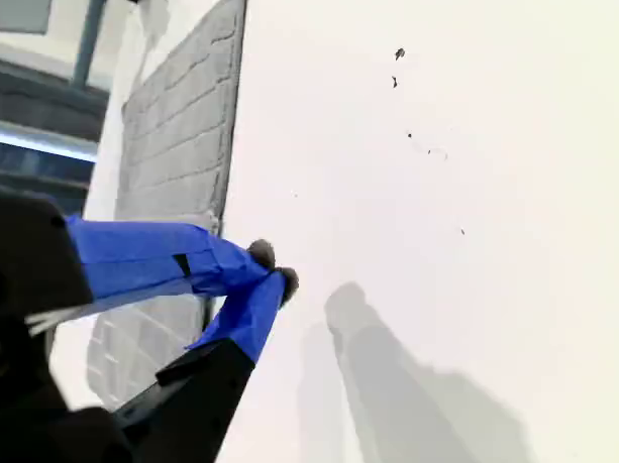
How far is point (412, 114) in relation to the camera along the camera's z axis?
0.132m

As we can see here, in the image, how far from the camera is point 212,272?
0.107 metres

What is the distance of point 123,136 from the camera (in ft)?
1.612

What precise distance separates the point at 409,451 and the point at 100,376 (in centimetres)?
38.9

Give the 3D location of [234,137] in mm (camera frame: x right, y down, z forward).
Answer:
(-40, -50, 244)

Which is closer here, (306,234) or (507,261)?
(507,261)

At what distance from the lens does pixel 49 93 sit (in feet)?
5.403

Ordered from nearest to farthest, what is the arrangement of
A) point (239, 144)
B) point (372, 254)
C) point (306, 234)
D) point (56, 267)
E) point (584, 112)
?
1. point (56, 267)
2. point (584, 112)
3. point (372, 254)
4. point (306, 234)
5. point (239, 144)

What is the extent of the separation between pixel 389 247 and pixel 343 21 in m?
0.090

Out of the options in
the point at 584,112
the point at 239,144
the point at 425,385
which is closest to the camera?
the point at 584,112

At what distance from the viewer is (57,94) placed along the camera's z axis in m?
1.660

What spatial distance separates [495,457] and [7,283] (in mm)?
97

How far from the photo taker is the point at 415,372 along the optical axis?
4.69 inches

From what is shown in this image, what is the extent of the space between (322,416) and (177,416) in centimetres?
7.9

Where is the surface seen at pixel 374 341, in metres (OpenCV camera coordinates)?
(0.019, 0.032, 0.133)

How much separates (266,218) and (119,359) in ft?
0.805

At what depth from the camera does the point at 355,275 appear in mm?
144

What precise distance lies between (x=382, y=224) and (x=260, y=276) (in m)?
0.040

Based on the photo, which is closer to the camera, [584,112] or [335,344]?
[584,112]

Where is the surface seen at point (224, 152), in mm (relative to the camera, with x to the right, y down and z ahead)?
(-46, -42, 245)

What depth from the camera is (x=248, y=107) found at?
0.232 metres

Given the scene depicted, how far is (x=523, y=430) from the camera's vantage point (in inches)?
3.67

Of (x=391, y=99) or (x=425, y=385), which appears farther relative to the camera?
(x=391, y=99)
